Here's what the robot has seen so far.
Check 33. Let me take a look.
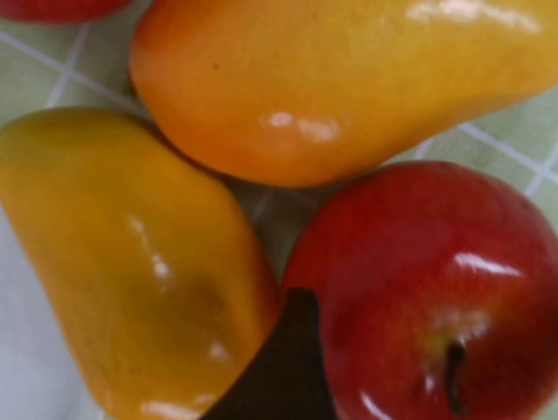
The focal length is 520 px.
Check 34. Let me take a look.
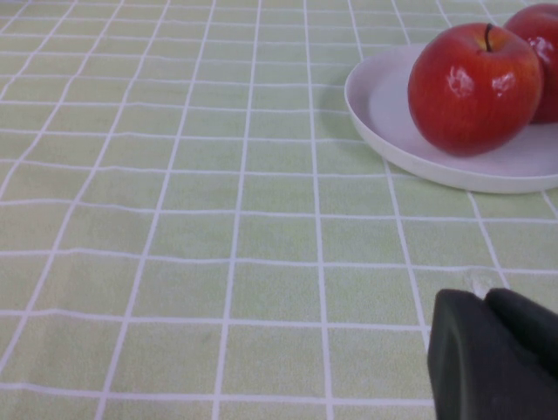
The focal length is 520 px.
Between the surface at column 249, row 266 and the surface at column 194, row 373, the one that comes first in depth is the surface at column 194, row 373.
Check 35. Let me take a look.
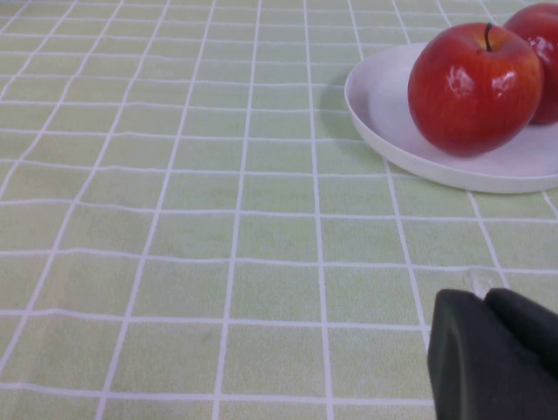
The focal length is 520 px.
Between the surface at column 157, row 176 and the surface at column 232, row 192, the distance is 0.052 m.
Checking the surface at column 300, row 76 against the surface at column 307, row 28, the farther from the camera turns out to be the surface at column 307, row 28.
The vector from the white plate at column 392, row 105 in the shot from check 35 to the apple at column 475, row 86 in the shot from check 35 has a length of 0.105 m.
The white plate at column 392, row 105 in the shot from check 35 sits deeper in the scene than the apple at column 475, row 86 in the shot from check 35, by 0.101 m.
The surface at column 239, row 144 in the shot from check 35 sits 0.375 m from the camera.
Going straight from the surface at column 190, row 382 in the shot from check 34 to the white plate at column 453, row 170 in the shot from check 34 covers 0.196 m.
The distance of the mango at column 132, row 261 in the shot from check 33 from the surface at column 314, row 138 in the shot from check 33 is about 0.060 m.
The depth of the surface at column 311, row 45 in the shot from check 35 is 0.499 m.
